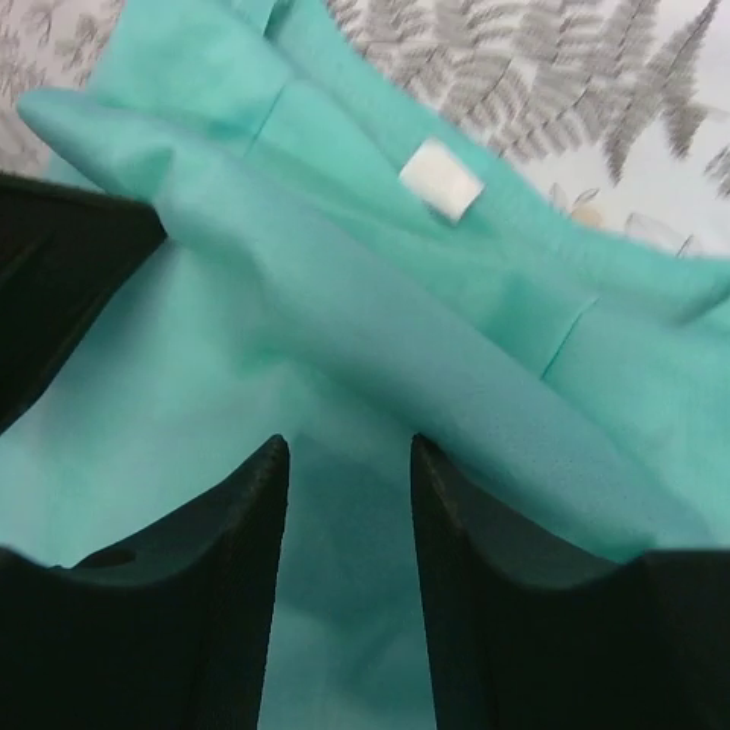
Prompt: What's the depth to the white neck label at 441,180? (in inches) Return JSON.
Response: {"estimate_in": 7.4}

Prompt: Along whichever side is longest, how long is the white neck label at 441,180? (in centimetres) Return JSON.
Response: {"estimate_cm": 2.5}

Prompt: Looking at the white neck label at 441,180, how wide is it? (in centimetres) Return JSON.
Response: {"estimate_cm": 1.7}

